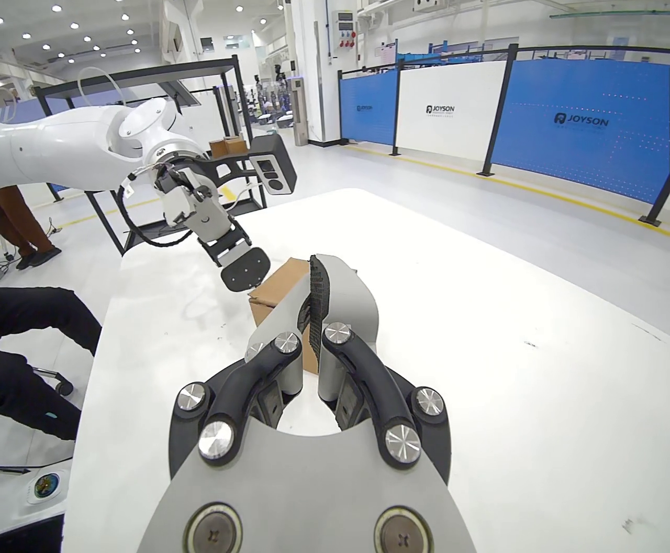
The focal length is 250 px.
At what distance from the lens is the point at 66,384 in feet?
3.266

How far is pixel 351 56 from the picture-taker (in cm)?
340.8

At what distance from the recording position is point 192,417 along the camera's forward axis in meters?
0.065

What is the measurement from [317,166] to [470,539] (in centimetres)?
332.3

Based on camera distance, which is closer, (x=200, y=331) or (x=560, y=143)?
(x=200, y=331)

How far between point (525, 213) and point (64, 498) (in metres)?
2.525

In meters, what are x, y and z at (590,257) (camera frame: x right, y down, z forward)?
(1.535, -0.089, 1.301)

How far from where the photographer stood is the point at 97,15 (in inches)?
151.20

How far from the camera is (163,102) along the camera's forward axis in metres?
0.324

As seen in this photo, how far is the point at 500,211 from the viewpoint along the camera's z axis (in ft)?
5.945

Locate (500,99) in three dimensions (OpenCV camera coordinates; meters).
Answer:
(1.590, -1.510, 2.043)

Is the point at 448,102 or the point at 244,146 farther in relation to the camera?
the point at 448,102

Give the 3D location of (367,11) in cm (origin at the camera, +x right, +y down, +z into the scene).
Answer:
(86.0, -447.9, 402.4)

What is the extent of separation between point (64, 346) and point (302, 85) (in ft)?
13.695

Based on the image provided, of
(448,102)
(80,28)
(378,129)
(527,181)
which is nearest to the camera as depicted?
(527,181)

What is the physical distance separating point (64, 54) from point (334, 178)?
5.539 m

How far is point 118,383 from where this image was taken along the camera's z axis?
27.2 cm

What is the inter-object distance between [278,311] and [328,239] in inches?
14.93

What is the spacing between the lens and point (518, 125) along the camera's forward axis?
2.015m

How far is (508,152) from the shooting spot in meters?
2.158

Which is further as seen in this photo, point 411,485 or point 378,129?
point 378,129

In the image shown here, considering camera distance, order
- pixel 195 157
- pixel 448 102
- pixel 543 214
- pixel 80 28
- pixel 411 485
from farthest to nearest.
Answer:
pixel 80 28 → pixel 448 102 → pixel 543 214 → pixel 195 157 → pixel 411 485

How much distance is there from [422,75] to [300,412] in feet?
10.961
